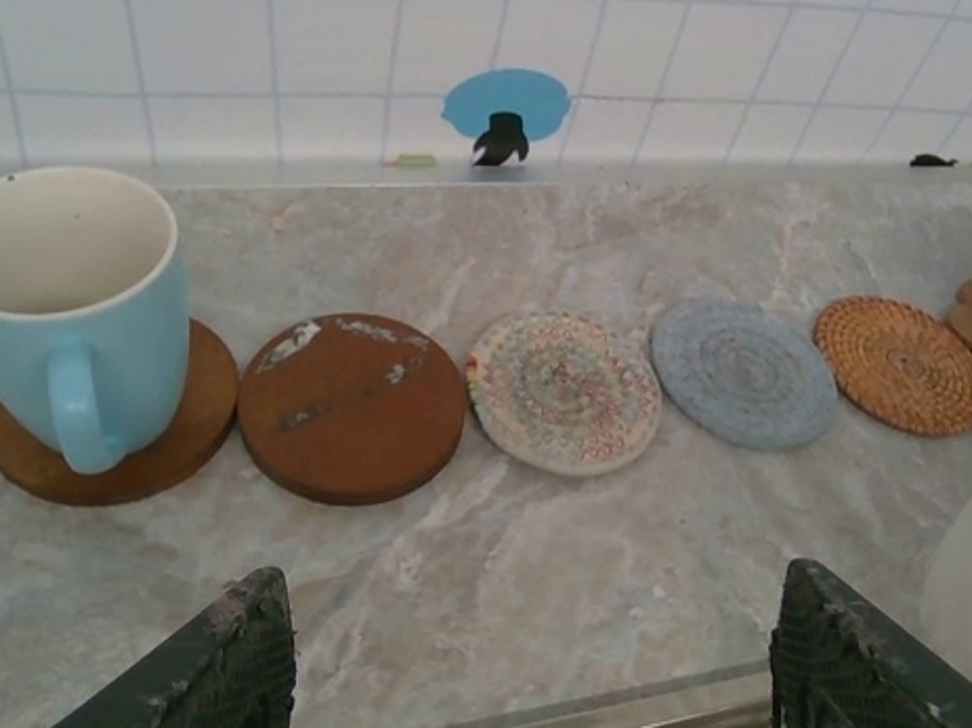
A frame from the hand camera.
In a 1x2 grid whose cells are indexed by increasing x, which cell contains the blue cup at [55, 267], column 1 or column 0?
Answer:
column 0
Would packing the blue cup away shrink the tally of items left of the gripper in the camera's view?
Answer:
yes
